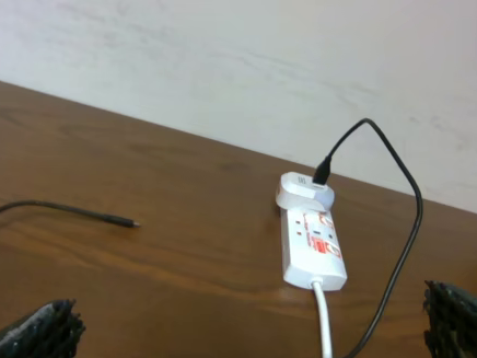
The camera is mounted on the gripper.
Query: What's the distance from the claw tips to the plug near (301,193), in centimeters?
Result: 34.8
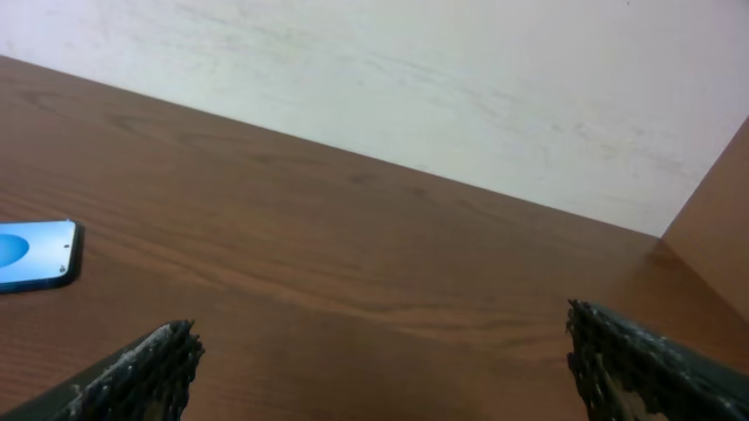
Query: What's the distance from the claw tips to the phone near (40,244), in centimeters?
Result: 31.1
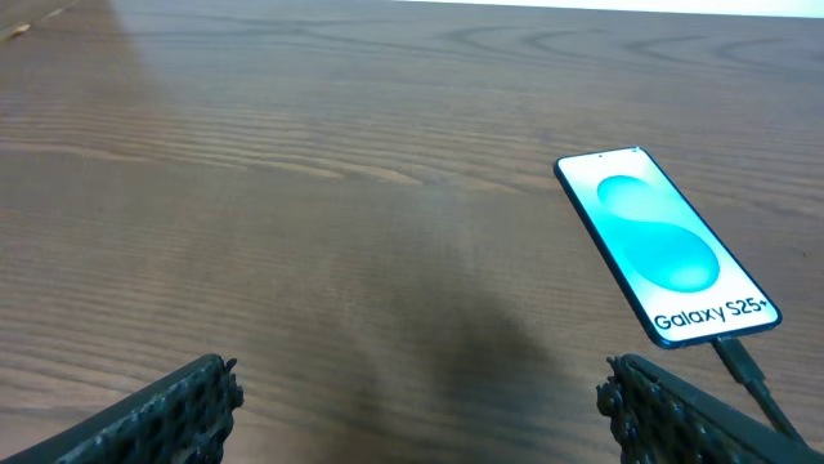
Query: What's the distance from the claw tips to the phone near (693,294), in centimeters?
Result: 21.7
